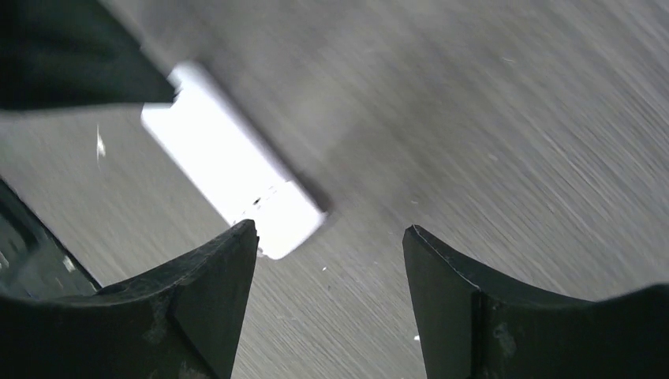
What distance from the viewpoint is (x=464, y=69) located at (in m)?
0.19

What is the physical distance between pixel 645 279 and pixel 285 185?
0.22 meters

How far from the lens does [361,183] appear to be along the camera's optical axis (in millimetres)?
221

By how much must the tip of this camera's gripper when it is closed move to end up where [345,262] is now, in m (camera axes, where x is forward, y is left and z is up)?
(0.086, -0.009, -0.033)

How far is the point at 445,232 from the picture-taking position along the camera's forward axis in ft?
0.70

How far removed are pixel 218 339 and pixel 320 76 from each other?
16.3 cm

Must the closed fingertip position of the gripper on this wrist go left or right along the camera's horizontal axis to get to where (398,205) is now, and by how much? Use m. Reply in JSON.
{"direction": "right", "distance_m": 0.042}

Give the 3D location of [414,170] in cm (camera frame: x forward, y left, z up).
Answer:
(21.1, -4.8, 1.2)

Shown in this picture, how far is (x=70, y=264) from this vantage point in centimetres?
29.7

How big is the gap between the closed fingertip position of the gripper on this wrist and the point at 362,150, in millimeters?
81

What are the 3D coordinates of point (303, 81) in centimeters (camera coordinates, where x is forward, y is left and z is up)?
(21.5, 2.1, 6.9)

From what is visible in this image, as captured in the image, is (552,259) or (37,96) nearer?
(37,96)

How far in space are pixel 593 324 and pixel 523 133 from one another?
0.17m

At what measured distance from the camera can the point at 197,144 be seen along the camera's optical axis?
0.731 ft

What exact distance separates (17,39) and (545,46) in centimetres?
23.6

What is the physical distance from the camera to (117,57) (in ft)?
0.48

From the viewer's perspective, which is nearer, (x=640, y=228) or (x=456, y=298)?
(x=456, y=298)

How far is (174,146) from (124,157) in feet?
0.21

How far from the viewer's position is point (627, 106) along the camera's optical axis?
0.18 m

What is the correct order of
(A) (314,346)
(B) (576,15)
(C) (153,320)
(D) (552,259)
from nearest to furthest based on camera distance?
(C) (153,320), (B) (576,15), (D) (552,259), (A) (314,346)

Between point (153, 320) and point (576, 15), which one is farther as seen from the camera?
point (576, 15)

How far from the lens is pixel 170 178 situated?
25.4cm

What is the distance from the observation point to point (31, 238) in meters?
0.30

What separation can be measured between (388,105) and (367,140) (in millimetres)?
25

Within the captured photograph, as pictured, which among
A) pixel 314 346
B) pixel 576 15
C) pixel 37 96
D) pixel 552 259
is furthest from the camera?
pixel 314 346

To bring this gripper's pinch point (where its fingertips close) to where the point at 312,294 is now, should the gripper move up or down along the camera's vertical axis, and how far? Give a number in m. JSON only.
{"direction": "down", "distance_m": 0.059}

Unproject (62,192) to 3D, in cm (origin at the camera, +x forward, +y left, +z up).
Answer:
(28.2, 22.9, -0.1)
